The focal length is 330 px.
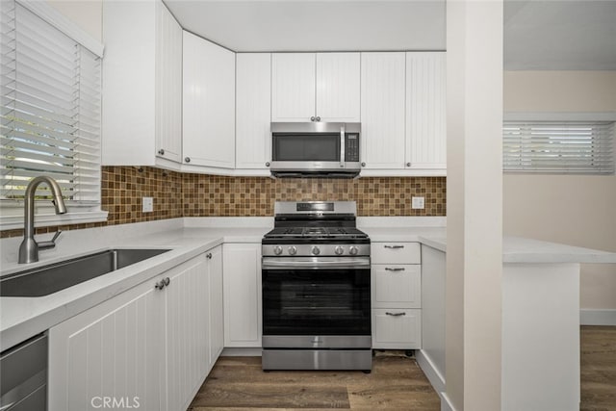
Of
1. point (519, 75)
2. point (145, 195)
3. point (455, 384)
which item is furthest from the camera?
point (519, 75)

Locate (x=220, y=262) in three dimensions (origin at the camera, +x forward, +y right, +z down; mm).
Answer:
(2238, -598, 390)

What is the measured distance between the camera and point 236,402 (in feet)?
6.05

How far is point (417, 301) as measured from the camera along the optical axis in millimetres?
2299

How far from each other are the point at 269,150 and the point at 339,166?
22.6 inches

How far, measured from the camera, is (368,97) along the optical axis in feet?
8.40

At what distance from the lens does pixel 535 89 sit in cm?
310

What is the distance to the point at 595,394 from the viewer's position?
1959 mm

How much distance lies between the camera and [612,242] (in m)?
3.09

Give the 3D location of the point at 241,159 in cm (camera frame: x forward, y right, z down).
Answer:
(259, -53, -37)

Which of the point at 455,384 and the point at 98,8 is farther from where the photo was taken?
the point at 98,8

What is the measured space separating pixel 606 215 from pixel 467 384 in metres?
2.78

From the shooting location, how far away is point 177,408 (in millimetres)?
1470

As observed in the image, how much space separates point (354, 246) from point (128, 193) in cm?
151

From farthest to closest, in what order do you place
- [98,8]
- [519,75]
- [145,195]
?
[519,75] > [145,195] > [98,8]

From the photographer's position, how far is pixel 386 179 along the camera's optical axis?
287 centimetres

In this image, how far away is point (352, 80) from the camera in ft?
8.39

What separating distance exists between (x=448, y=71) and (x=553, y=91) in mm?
2224

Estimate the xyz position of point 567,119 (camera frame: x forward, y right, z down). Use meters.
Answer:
(3.09, 2.46, -0.81)

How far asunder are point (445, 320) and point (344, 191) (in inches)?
53.0

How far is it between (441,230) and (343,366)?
1.31m

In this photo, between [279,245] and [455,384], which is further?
[279,245]

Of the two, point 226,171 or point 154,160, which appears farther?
point 226,171
